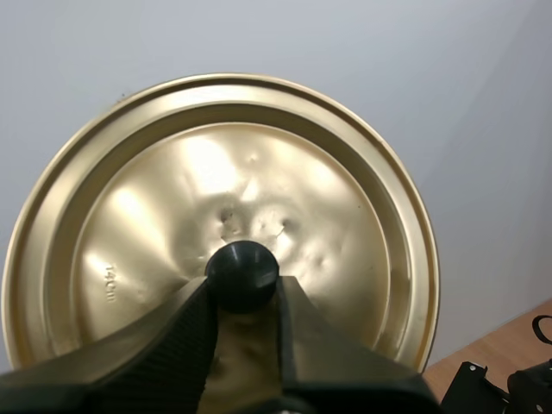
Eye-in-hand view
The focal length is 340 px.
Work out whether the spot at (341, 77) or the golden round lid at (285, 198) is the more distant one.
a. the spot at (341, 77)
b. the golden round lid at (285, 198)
a. the spot at (341, 77)
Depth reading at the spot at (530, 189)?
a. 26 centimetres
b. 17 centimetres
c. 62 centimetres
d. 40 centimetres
c. 62 centimetres
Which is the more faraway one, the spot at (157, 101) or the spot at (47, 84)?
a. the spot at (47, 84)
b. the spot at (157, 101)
a. the spot at (47, 84)
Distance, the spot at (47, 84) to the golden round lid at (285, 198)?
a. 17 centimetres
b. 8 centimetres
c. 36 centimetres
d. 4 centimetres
c. 36 centimetres
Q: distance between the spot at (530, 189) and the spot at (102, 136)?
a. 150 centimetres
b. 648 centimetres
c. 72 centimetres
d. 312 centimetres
c. 72 centimetres
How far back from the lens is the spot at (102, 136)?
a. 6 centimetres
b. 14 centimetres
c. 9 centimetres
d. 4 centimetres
b. 14 centimetres
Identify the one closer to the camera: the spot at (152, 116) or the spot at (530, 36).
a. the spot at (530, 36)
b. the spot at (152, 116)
b. the spot at (152, 116)
